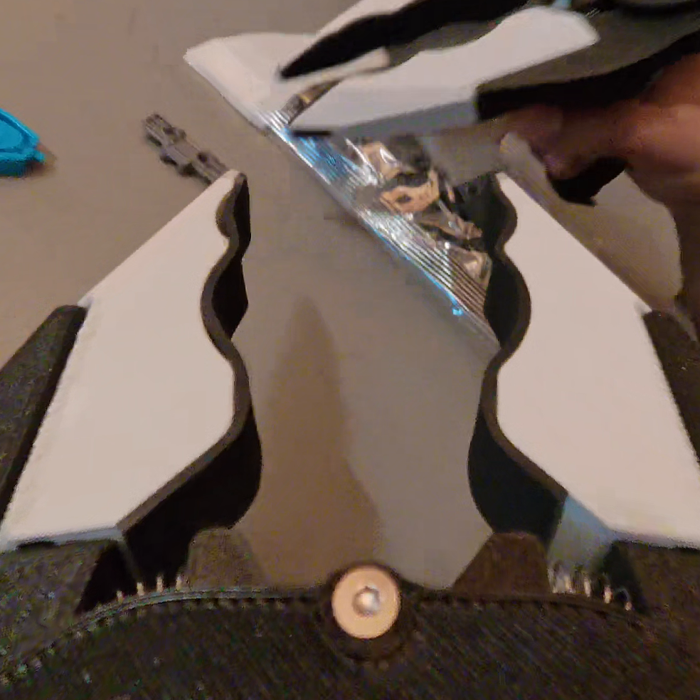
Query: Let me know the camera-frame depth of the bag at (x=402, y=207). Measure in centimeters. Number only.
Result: 23.4
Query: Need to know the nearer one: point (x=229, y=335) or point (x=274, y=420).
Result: point (x=229, y=335)
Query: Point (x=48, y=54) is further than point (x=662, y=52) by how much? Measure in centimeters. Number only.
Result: 5.8
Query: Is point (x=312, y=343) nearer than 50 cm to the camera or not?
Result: Yep.
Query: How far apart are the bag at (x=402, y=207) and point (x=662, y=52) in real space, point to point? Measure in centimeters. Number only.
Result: 11.1
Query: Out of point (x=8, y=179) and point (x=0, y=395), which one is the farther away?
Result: point (x=8, y=179)
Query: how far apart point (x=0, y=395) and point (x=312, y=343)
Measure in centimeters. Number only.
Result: 13.2
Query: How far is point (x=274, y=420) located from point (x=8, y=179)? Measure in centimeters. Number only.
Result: 11.4
